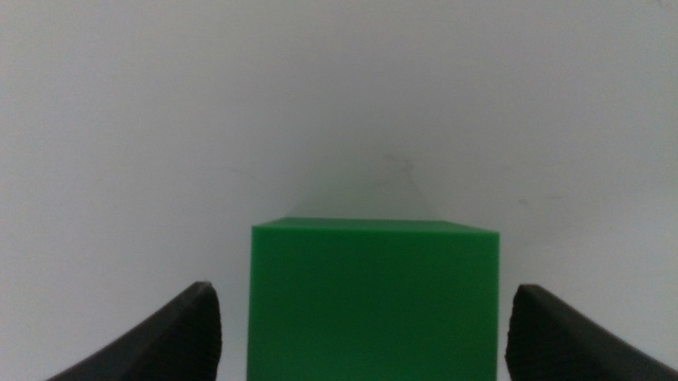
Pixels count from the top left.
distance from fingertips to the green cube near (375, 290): 17mm.
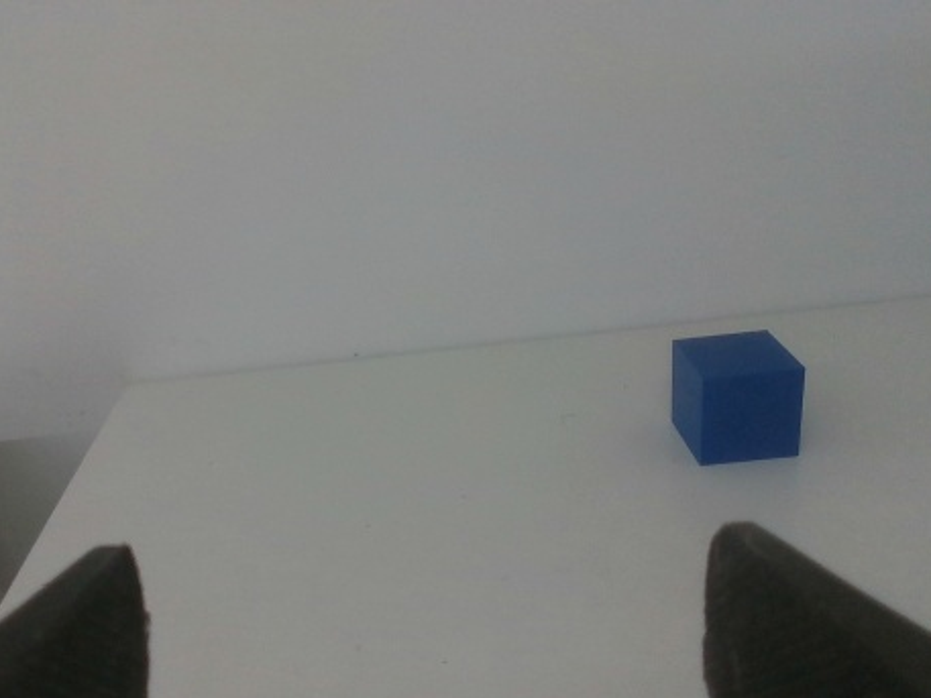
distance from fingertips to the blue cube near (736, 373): 376mm.
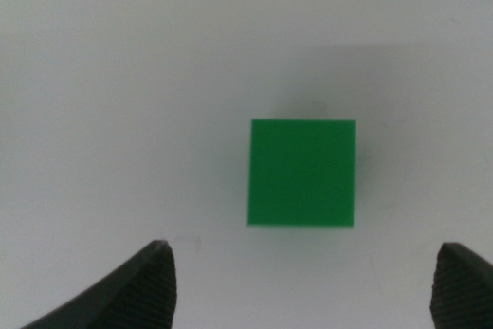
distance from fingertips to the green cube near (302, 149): 92mm.
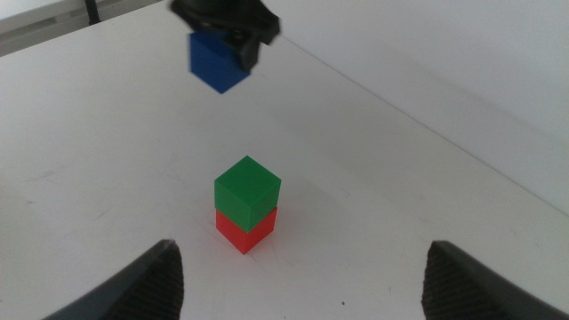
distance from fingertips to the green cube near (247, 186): 298mm.
